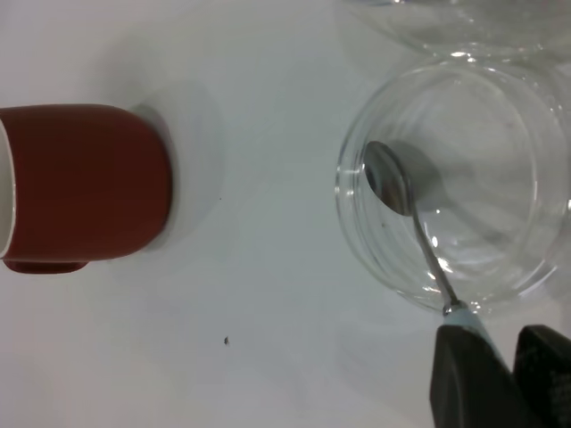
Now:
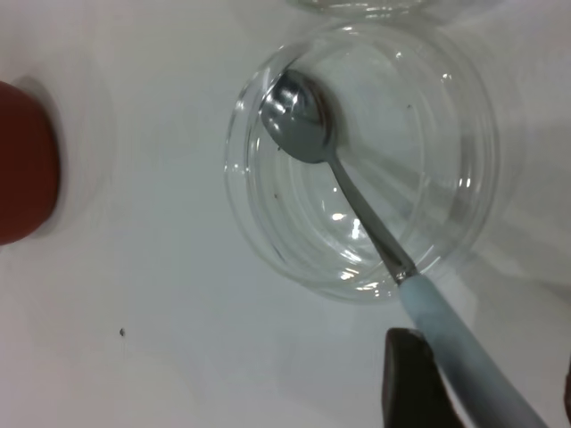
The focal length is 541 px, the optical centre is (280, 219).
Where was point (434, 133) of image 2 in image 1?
[542, 158]
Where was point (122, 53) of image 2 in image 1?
[233, 83]
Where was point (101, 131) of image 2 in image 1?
[211, 154]
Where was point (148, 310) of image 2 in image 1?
[252, 319]
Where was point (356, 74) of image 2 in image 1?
[462, 102]
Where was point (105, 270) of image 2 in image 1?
[212, 281]
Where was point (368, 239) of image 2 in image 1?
[473, 258]
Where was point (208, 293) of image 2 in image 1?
[310, 306]
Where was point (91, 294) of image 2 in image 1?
[197, 303]
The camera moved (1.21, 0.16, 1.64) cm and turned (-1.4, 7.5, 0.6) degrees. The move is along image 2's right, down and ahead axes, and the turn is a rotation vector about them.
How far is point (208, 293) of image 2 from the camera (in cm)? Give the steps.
Same point in image 1: (310, 306)
Lens distortion: small
With the camera's turn undone = (310, 306) rotated by (1.4, -7.5, -0.6) degrees = (240, 293)
Shift in x = 240 - 208 = 32 px
Pixels from centre = 240 - 280 = -40 px
Depth = (focal length · move right - pixels from centre · move ahead) / shift = (541 · 1.21 - (-40) · 1.64) / 32 = (654.61 - (-65.6)) / 32 = 720.21 / 32 = 22.5 cm
